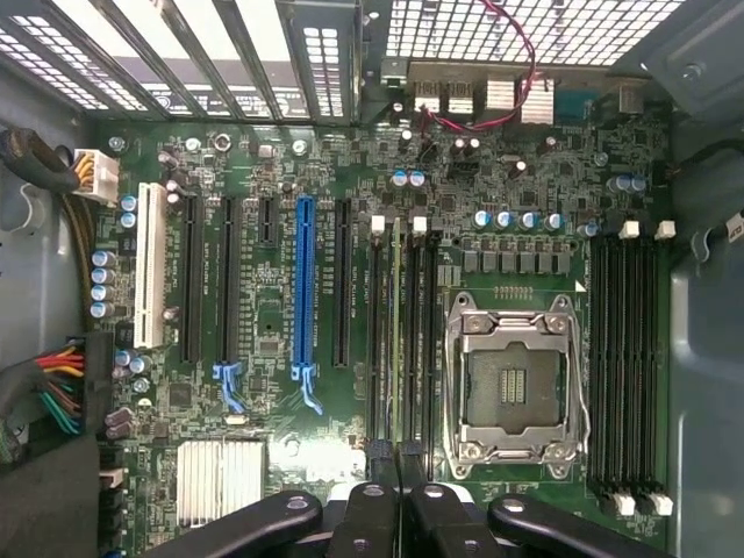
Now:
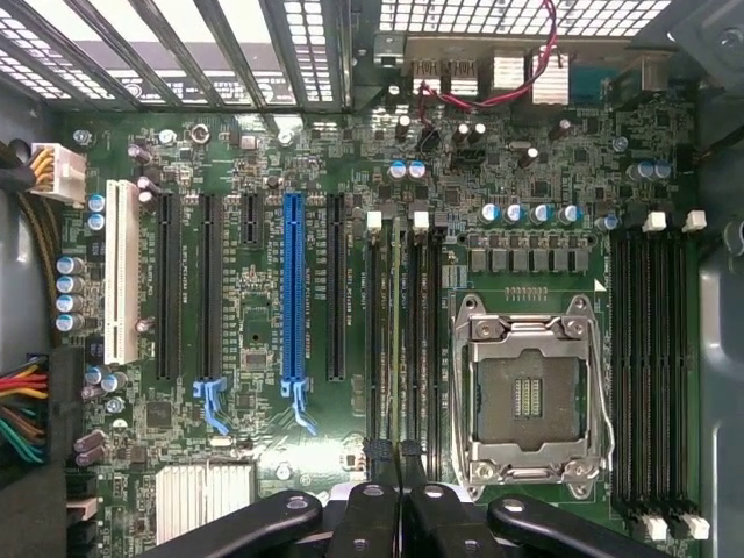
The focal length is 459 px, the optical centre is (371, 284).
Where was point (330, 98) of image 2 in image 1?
[340, 113]
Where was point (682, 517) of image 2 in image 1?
[649, 496]
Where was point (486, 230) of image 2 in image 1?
[478, 234]
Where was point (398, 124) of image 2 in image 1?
[400, 138]
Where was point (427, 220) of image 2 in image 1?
[425, 224]
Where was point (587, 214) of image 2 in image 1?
[570, 222]
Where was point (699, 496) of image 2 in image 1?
[665, 479]
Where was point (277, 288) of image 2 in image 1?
[289, 283]
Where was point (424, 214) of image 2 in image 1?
[423, 219]
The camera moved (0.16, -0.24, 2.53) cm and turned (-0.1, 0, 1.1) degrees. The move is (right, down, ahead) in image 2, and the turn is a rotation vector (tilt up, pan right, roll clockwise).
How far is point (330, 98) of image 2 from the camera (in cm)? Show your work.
Match in image 1: (340, 113)
Lens distortion: small
Without the rotation = (340, 113) rotated by (0.1, 0, -1.1) degrees = (337, 113)
Shift in y = 113 - 98 = 15 px
Pixels from centre = 113 - 284 = -171 px
Depth = (focal length × move down - pixels from centre × move ahead) / shift = (459 × (-0.24) - (-171) × 2.53) / 15 = (-110.16 - (-432.63)) / 15 = 322.47 / 15 = 21.5 cm
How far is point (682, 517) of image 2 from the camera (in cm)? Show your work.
Match in image 1: (649, 496)
Lens distortion: small
Without the rotation = (649, 496) rotated by (0.1, 0, -1.1) degrees = (653, 490)
Shift in x = 653 - 682 = -29 px
Pixels from centre = 653 - 371 = 282 px
Depth = (focal length × move right - pixels from centre × move ahead) / shift = (459 × 0.16 - 282 × 2.53) / (-29) = (73.44 - 713.46) / (-29) = -640.02 / (-29) = 22.1 cm
